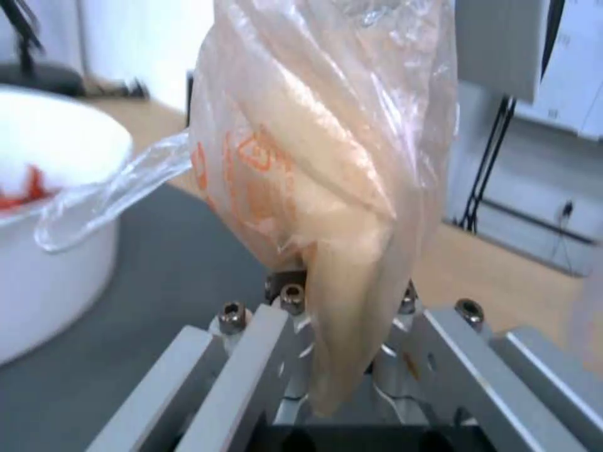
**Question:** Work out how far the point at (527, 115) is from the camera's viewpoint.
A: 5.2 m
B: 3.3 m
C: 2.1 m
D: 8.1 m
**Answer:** C

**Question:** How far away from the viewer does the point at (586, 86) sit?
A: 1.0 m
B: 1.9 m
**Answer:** B

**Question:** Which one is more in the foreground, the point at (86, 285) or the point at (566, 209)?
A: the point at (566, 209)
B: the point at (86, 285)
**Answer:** B

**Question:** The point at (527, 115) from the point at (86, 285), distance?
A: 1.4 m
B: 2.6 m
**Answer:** B

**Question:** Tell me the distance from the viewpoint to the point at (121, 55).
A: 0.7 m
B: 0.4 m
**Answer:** A

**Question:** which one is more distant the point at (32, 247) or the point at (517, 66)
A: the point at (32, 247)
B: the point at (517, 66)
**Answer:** B

